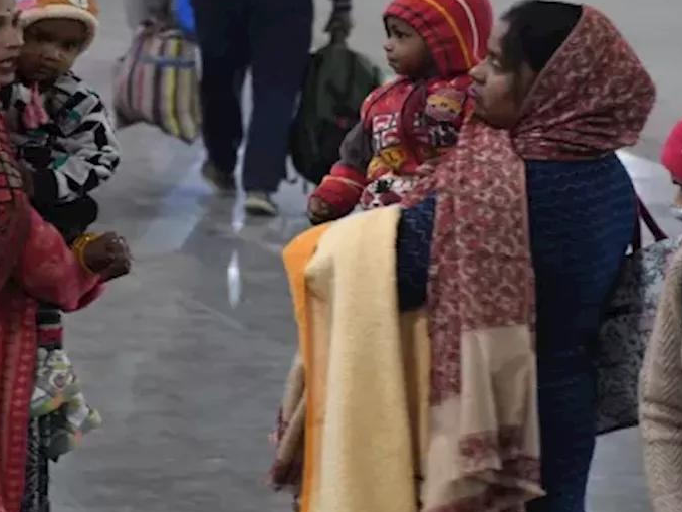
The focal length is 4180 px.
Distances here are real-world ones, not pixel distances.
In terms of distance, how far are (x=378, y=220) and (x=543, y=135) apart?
1.14 ft

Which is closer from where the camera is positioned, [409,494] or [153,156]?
[409,494]

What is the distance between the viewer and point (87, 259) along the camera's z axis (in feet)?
26.9

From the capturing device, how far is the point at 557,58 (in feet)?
23.3

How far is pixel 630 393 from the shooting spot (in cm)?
760

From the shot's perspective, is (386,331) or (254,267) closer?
(386,331)

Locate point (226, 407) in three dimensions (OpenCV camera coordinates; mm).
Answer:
(-370, 490, 13505)

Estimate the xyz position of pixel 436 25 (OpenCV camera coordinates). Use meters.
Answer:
(0.19, -0.45, 8.16)

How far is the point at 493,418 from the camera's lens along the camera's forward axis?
7120mm

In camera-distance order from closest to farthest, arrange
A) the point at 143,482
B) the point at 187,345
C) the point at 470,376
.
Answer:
the point at 470,376 → the point at 143,482 → the point at 187,345

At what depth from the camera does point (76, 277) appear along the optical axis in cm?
808

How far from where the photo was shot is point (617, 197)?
7.42 m

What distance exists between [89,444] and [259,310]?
124 inches

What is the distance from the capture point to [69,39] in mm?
8548

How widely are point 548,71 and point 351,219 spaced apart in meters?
0.51

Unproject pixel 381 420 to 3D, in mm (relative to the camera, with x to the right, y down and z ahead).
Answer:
(70, 288, 7311)

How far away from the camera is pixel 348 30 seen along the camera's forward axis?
56.8 feet

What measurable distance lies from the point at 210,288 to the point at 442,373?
9.20 m

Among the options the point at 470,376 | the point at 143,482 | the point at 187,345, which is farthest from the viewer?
the point at 187,345

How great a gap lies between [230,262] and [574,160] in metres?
9.99

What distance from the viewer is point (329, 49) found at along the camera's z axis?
16.7 metres

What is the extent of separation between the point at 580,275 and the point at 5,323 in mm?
1253

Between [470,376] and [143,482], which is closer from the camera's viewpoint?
[470,376]
